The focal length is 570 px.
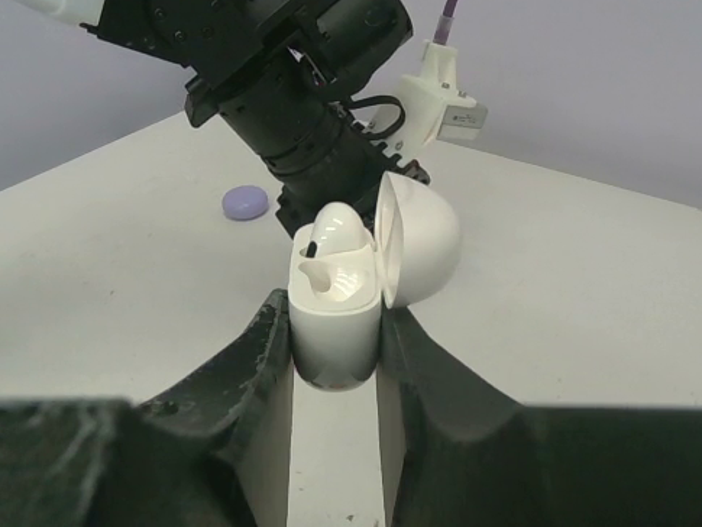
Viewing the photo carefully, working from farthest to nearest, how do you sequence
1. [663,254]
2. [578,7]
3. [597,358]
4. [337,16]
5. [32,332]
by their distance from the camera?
[578,7]
[663,254]
[32,332]
[597,358]
[337,16]

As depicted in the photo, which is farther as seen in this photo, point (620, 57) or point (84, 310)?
point (620, 57)

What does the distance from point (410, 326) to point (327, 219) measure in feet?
0.119

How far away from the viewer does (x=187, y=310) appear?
487 mm

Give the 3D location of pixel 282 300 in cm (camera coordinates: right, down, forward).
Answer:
(-1.6, 0.9, 13.6)

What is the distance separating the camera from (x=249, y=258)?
543 millimetres

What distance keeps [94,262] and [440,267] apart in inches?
19.98

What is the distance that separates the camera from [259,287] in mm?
508

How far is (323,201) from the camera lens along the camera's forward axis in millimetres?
371

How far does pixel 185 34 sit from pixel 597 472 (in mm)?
286

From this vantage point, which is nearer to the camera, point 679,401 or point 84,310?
point 679,401

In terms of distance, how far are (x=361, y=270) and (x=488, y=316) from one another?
0.356 metres

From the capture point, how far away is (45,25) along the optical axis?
28.60 inches

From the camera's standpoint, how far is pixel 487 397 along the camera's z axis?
0.083 m

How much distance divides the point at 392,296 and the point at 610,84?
0.576 meters

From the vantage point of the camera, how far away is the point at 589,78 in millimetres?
599

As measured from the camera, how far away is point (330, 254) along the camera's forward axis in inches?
5.21

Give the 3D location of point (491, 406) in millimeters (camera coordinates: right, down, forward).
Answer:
(19, 20, 79)

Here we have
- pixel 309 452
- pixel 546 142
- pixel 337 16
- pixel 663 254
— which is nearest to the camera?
pixel 337 16

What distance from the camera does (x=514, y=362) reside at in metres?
0.424

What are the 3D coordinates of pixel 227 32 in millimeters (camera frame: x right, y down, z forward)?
(-63, -117, 280)

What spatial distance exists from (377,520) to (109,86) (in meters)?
0.752
